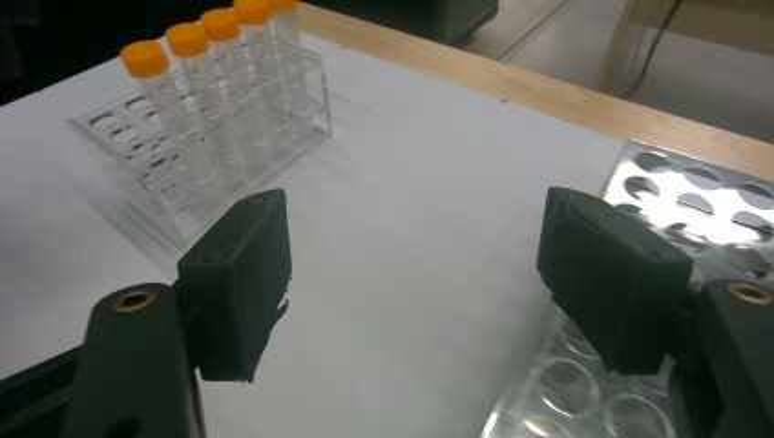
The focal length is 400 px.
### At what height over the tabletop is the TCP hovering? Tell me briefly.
The drop is 12.7 centimetres.

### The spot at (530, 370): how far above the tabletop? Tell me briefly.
Its height is 2.4 centimetres.

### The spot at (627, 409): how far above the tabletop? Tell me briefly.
It's 2.9 centimetres up.

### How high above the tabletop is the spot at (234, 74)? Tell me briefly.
It's 8.6 centimetres up.

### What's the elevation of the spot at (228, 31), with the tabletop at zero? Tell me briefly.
It's 11.4 centimetres up.

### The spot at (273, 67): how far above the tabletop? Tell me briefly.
It's 7.5 centimetres up.

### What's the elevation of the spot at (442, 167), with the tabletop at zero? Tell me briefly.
It's 0.0 centimetres up.

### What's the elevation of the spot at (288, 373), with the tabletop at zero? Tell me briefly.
It's 0.0 centimetres up.

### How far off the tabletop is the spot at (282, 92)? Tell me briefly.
It's 5.9 centimetres up.

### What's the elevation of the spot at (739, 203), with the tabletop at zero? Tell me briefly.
Its height is 5.7 centimetres.

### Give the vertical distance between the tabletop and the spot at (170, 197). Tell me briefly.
Its height is 3.7 centimetres.

